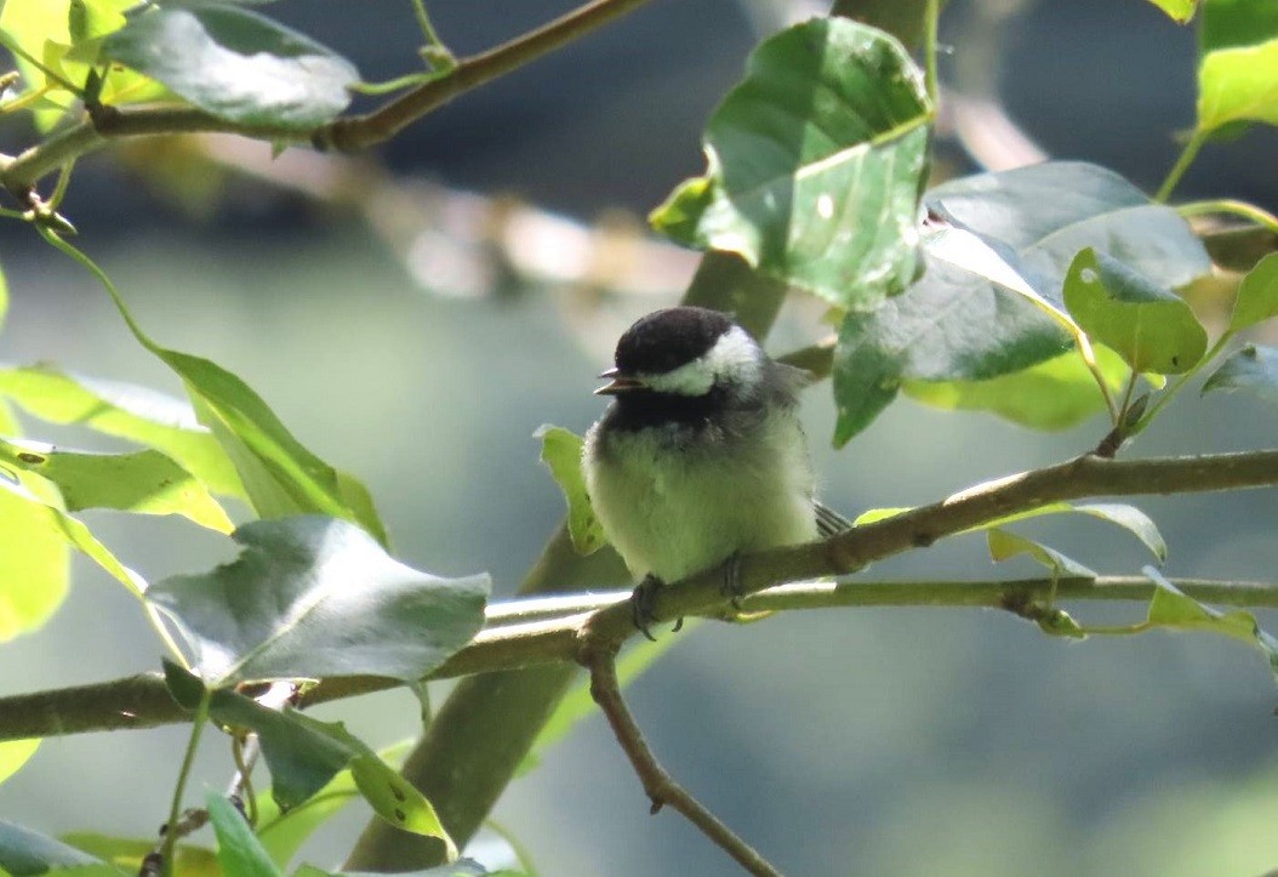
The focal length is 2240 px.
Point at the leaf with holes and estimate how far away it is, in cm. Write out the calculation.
Location: (318, 608)
Endpoints: (147, 597), (481, 613)
Span in the image = √((481 − 147)² + (613 − 597)²) = 334 px
Physical span ≈ 7.2 cm
Depth = focal length × physical span / span in the image = 2240 × 7.2 / 334 = 48.3 cm
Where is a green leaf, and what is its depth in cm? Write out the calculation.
Location: (1002, 280)
Endpoints: (833, 382), (1142, 193)
Span in the image = √((1142 − 833)² + (382 − 193)²) = 362 px
Physical span ≈ 8.1 cm
Depth = focal length × physical span / span in the image = 2240 × 8.1 / 362 = 50.1 cm
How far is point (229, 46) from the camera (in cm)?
48.3
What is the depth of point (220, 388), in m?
0.53
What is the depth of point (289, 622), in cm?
47.7
